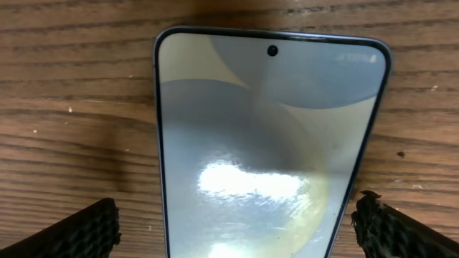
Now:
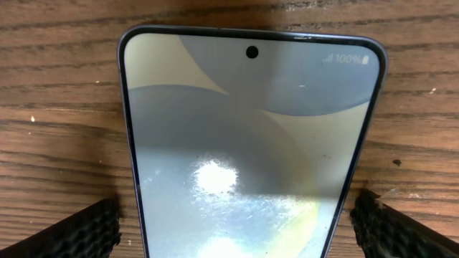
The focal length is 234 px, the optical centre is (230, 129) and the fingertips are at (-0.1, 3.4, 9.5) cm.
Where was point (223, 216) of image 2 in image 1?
[240, 202]
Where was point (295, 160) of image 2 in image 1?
[308, 149]
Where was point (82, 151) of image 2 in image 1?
[112, 140]
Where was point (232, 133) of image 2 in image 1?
[252, 123]
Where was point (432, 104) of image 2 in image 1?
[433, 101]
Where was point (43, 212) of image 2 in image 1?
[72, 197]
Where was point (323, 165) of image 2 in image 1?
[333, 154]
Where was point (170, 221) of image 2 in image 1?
[188, 207]
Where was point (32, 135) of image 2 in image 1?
[68, 125]
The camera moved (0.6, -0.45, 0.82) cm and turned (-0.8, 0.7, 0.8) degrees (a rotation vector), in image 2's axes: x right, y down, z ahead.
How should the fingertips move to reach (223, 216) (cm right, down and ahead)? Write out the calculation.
In image 1: (240, 202)
Lens distortion: small
With the camera's turn undone = (240, 202) rotated by (0.8, -0.7, -0.8) degrees = (238, 198)
Shift in y = 198 - 216 = -18 px
Pixels from centre = 198 - 129 = 69 px
Depth = (focal length × move down - pixels from centre × move ahead) / shift = (234 × (-0.45) - 69 × 0.82) / (-18) = (-105.3 - 56.58) / (-18) = -161.88 / (-18) = 9.0 cm
Right of the camera = (x - centre x) × depth / focal length = (223 - 230) × 9.0 / 234 = -0.3 cm
Down from the camera = (y - centre y) × depth / focal length = (216 - 129) × 9.0 / 234 = 3.3 cm
Offset = (right, down, depth) - fingertips = (-0.3, 3.3, 9.0) - (-0.1, 3.4, 9.5) = (-0.2, -0.1, -0.5) cm
Between the fingers? yes
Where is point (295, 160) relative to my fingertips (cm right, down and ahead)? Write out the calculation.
In image 1: (308, 149)
Lens distortion: small
With the camera's turn undone = (308, 149) rotated by (0.8, -0.7, -0.8) degrees = (305, 145)
Shift in y = 145 - 160 = -15 px
Pixels from centre = 145 - 129 = 16 px
Depth = (focal length × move down - pixels from centre × move ahead) / shift = (234 × (-0.45) - 16 × 0.82) / (-15) = (-105.3 - 13.12) / (-15) = -118.42 / (-15) = 7.9 cm
Right of the camera = (x - centre x) × depth / focal length = (295 - 230) × 7.9 / 234 = 2.2 cm
Down from the camera = (y - centre y) × depth / focal length = (160 - 129) × 7.9 / 234 = 1.0 cm
Offset = (right, down, depth) - fingertips = (2.2, 1.0, 7.9) - (-0.1, 3.4, 9.5) = (2.3, -2.4, -1.6) cm
Between the fingers? no
